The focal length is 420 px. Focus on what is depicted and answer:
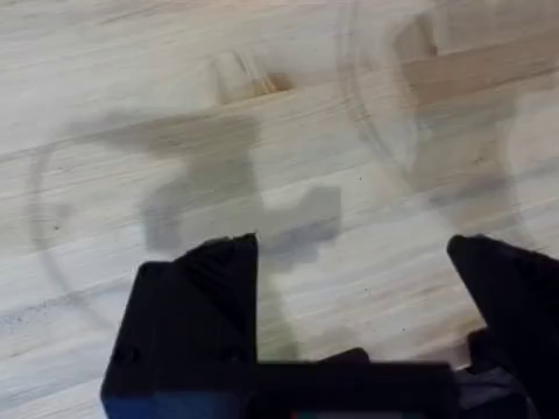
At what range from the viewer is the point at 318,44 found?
0.426 meters

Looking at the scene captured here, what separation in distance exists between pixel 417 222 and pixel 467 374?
0.649 feet

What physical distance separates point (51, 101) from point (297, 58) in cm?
23.3

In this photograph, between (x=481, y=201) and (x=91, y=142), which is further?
(x=481, y=201)

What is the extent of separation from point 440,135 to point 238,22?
0.245m

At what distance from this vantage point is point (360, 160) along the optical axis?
1.481ft

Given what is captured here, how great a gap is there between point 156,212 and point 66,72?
147 millimetres

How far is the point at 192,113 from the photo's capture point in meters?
0.402

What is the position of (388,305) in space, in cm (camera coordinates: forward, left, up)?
(48.1, -12.1, -10.8)

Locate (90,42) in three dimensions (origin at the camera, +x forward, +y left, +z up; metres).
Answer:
(0.372, 0.169, 0.149)

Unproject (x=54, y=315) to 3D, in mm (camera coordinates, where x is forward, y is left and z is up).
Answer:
(391, 214, -101)

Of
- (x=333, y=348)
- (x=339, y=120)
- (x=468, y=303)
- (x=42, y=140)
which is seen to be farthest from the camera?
(x=468, y=303)

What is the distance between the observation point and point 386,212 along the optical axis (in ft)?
1.529

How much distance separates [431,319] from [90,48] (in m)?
0.455

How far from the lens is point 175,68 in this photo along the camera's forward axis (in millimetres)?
393

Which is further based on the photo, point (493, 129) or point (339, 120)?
point (493, 129)

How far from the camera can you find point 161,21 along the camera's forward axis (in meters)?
0.386

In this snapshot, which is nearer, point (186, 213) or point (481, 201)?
point (186, 213)

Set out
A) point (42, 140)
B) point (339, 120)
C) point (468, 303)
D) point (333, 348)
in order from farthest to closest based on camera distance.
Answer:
point (468, 303) > point (333, 348) > point (339, 120) > point (42, 140)

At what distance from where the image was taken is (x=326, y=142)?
44.0cm

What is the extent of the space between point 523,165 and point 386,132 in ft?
0.583

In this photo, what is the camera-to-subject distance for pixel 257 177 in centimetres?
42.6

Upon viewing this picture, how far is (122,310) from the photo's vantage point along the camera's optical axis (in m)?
0.406
